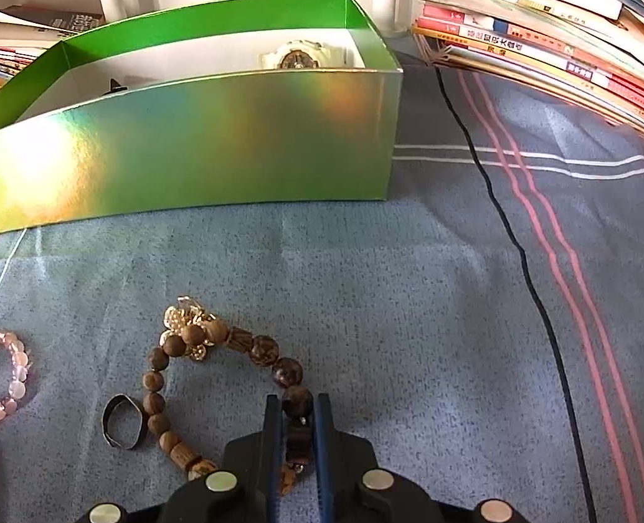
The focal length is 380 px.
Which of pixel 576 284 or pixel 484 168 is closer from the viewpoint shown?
pixel 576 284

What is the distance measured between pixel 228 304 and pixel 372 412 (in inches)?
2.86

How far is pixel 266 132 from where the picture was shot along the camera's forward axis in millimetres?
161

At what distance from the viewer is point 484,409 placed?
0.409 feet

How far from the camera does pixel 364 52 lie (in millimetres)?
225

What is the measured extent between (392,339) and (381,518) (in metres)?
0.085

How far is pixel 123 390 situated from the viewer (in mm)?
129

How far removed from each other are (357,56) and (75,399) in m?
0.277

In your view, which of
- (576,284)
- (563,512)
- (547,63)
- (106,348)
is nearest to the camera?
(563,512)

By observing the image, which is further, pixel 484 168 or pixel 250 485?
pixel 484 168

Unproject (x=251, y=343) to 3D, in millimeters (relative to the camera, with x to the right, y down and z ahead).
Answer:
(-25, 29, 132)

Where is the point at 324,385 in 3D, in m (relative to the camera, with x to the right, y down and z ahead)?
(0.001, 0.044, 0.132)

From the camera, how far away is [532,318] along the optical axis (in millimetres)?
151

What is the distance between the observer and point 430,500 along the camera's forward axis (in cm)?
6.4

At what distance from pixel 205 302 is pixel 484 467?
0.127m

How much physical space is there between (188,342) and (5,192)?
158 mm

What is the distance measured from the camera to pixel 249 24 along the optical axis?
285mm

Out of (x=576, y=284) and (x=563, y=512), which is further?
(x=576, y=284)

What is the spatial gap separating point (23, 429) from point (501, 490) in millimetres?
189

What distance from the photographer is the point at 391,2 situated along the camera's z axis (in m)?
0.388

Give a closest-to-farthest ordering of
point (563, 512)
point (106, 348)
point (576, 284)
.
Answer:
point (563, 512) → point (106, 348) → point (576, 284)

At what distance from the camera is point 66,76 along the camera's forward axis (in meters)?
0.278

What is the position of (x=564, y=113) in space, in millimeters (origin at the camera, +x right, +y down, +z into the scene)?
(194, -125, 248)
